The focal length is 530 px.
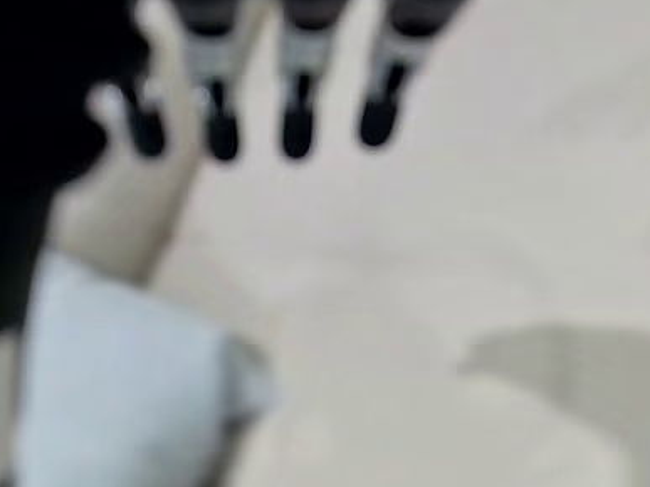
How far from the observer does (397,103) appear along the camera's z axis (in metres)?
0.140

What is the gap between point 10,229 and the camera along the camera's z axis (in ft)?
0.195

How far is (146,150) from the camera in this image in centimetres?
16.0

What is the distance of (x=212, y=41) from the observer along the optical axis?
12.3cm

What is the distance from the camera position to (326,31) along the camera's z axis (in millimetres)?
124

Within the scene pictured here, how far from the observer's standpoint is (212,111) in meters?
0.151
